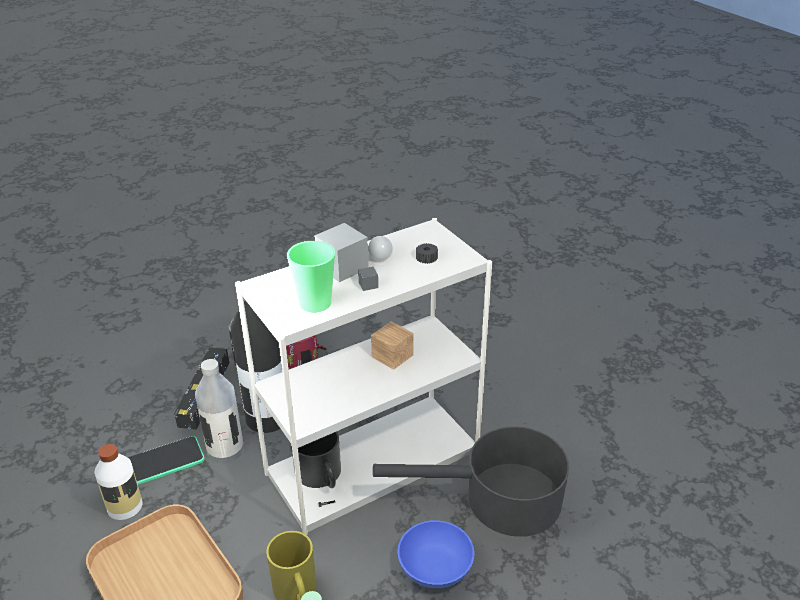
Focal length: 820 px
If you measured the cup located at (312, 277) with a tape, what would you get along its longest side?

around 0.3 ft

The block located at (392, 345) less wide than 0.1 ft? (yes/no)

no

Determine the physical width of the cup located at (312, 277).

around 0.2 ft

